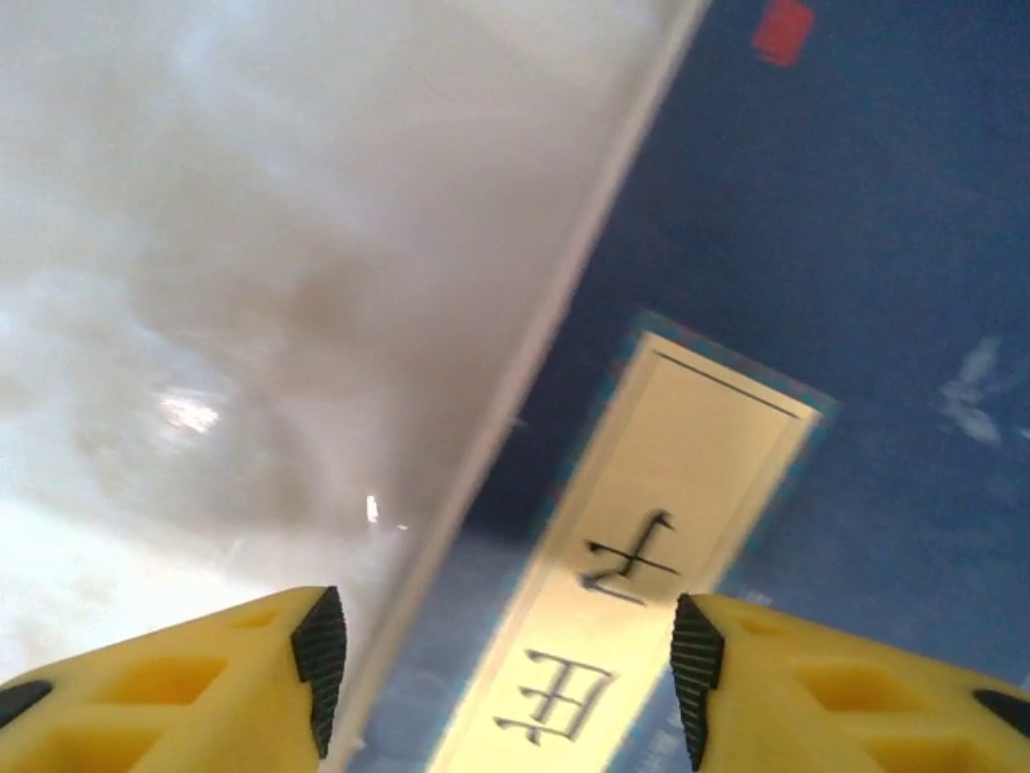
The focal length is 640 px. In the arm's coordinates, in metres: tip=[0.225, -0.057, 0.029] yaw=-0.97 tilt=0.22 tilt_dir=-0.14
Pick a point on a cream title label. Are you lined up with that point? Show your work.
Cream title label: pixel (644, 549)
Where the gripper would land: (492, 550)
Error right in the picture ≈ 0.028 m
Error up in the picture ≈ -0.002 m
Picture right, in the arm's axes = (cos(yaw), sin(yaw)) = (cos(-0.97), sin(-0.97)) = (0.565, -0.825)
Picture up, in the arm's axes = (-sin(yaw), cos(yaw)) = (0.825, 0.565)
Move = error right * picture right + error up * picture up = 0.028 * (0.565, -0.825) + (-0.002) * (0.825, 0.565) = (0.014, -0.024) m
Goal = tip + move = (0.225, -0.057) + (0.014, -0.024) = (0.239, -0.081) m
Length of the move = sqrt(0.014^2 + (-0.024)^2) = 0.028 m
Lined up (within 0.02 m)? 0.028 >= 0.02, so no
